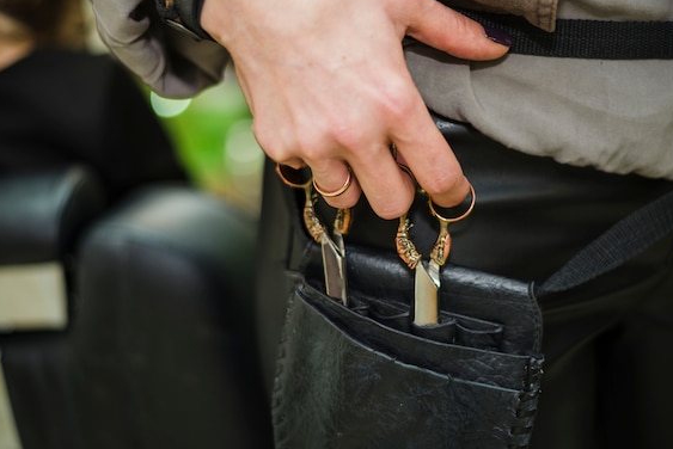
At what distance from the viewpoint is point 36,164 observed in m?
1.13

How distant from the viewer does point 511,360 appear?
0.53 m

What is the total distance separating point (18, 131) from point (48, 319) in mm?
287

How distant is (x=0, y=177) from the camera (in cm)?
106

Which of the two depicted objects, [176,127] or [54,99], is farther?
[176,127]

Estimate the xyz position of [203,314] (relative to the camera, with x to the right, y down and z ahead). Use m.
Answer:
(-0.18, 0.12, 1.01)

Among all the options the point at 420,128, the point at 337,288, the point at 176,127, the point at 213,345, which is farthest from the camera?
the point at 176,127

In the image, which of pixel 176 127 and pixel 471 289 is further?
pixel 176 127

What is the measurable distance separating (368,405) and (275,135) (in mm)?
209

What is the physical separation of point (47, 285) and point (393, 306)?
2.09 feet

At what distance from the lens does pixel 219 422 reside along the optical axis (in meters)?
1.03

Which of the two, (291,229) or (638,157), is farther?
(291,229)

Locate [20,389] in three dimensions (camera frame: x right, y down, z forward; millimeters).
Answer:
(-440, 231, 1068)

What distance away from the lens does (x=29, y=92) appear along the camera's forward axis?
1.13m

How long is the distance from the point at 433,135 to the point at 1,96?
0.84 meters

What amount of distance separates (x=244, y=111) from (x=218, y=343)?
118cm

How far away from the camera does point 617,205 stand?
59cm

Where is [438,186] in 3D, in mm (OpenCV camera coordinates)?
(69, -26, 514)

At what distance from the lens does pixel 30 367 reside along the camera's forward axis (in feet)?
3.47

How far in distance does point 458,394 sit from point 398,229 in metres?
0.13

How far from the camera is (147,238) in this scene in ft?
3.37

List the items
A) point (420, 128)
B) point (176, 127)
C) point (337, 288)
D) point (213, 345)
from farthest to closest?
point (176, 127), point (213, 345), point (337, 288), point (420, 128)

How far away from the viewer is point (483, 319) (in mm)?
561
